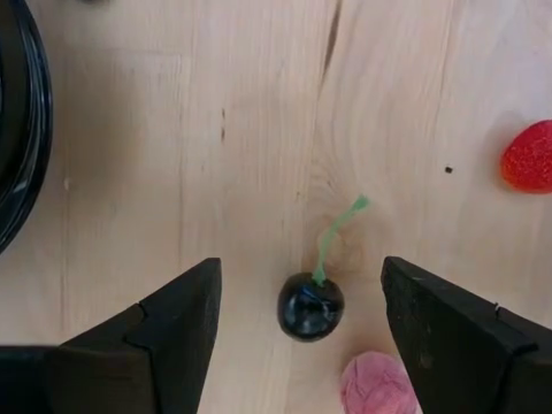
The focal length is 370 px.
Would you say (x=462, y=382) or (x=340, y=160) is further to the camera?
(x=340, y=160)

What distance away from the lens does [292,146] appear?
5.62 inches

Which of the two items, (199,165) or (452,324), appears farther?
(199,165)

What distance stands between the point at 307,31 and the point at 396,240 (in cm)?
8.7

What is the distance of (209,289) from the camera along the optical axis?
9.0 cm

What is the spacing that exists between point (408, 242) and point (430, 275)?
0.205 feet

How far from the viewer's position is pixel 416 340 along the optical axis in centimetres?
7.9

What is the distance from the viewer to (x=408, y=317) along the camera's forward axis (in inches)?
3.29

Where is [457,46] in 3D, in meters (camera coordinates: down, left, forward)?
(-0.060, -0.068, 0.142)

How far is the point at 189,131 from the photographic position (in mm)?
139

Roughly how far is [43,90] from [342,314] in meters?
0.123

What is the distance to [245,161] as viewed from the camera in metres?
0.142

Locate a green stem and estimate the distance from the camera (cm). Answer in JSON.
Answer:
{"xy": [324, 250], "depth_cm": 14.8}

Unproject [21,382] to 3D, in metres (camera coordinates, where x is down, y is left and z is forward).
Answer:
(0.017, 0.024, 0.034)

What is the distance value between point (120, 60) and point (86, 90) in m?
0.017

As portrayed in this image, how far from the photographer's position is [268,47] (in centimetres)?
13.8

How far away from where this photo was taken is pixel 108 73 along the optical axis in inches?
5.31

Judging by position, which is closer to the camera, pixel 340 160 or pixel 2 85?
pixel 2 85
